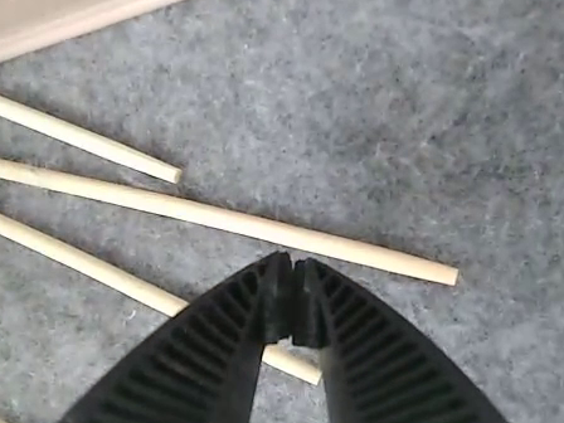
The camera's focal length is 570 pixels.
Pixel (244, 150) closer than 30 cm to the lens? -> Yep.
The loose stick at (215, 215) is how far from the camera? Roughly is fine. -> 16 cm.
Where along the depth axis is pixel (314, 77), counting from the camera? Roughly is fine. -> 15 cm.
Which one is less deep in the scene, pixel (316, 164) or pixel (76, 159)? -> Pixel (316, 164).
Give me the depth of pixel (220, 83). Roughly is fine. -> 16 cm.
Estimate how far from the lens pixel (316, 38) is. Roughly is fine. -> 15 cm.
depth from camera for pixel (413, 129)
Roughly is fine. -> 14 cm.
